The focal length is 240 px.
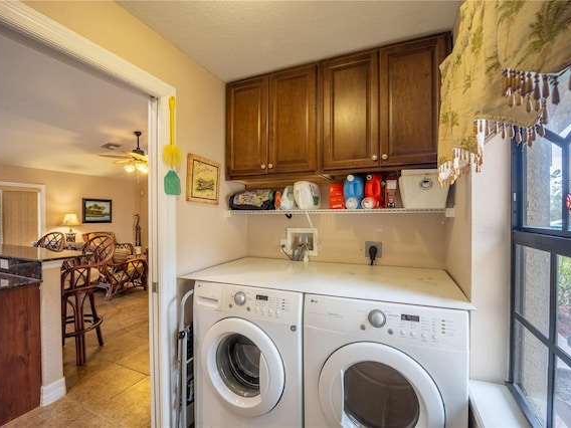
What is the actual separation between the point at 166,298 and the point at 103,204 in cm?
537

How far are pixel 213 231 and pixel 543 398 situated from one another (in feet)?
5.91

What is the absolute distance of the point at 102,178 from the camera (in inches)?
220

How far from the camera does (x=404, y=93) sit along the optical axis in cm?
139

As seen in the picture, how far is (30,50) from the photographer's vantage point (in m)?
1.69

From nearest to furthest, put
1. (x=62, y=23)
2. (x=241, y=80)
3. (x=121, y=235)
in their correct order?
(x=62, y=23), (x=241, y=80), (x=121, y=235)

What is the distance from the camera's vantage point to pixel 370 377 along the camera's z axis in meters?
1.10

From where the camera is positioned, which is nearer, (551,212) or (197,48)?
(551,212)

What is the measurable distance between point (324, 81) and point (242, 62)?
21.9 inches

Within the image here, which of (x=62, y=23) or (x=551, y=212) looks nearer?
(x=551, y=212)

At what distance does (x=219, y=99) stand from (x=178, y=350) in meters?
1.70

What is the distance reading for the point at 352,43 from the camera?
1437 millimetres

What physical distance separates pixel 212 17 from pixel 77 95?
1881 millimetres

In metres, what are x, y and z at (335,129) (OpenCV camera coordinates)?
(0.32, -0.55, 1.57)

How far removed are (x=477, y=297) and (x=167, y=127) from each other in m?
1.76

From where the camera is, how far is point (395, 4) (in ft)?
3.77

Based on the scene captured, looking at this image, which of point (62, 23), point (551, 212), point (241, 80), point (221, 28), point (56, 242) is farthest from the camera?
point (56, 242)

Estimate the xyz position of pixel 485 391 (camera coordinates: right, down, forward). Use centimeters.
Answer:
(81, 72, 97)

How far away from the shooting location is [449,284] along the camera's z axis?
49.6 inches

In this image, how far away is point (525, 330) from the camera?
0.92m

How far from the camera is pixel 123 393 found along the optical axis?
1.89 m

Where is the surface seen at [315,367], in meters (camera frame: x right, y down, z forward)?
(0.14, 0.71, 1.14)

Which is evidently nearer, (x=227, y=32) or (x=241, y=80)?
(x=227, y=32)
